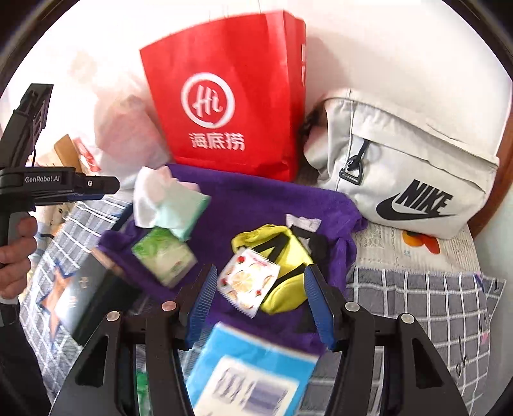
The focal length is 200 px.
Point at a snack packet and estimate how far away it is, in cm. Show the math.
Location: (248, 276)
Endpoints: (231, 304), (261, 255)
Size in pixels = √((261 - 231)² + (304 - 255)²) = 57 px
Physical size ≈ 6.4 cm
Depth = focal length × physical size / size in pixels = 200 × 6.4 / 57 = 22.5 cm
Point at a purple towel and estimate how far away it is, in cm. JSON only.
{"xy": [244, 203], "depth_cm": 30.2}
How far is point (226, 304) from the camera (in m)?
0.202
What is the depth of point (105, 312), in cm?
15.9
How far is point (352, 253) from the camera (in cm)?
21.3
